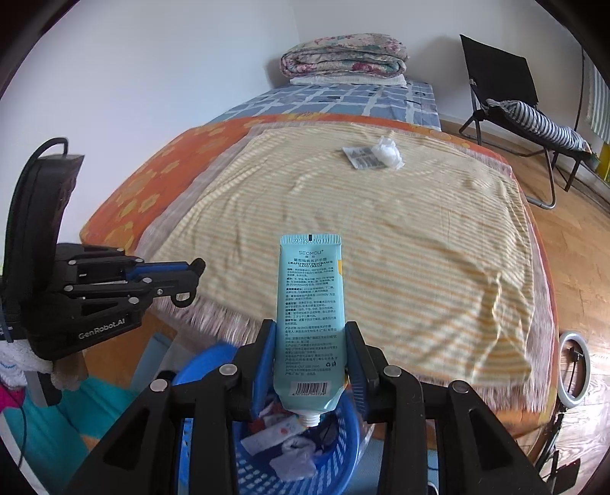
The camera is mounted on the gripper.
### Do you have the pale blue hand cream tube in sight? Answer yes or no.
yes

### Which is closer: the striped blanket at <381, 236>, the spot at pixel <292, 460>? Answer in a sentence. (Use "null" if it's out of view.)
When the striped blanket at <381, 236> and the spot at pixel <292, 460> are compared by distance to the camera, the closer is the striped blanket at <381, 236>.

